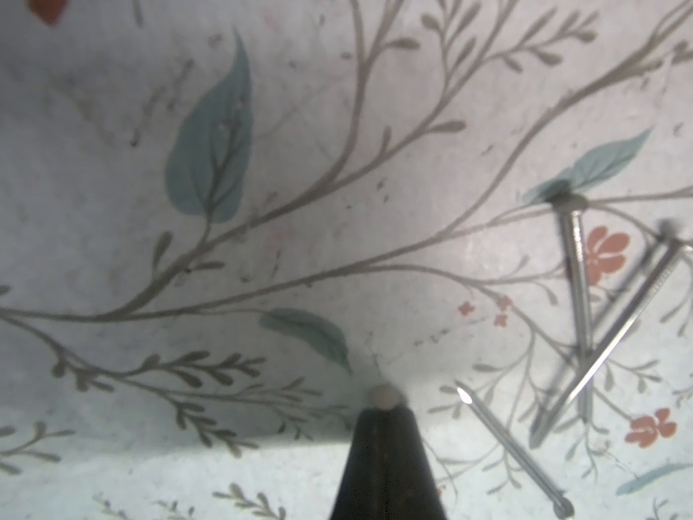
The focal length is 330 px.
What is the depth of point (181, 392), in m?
0.083
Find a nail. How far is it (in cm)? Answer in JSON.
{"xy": [545, 421], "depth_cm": 10.1}
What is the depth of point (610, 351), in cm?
9.5
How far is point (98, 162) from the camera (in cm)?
6.1
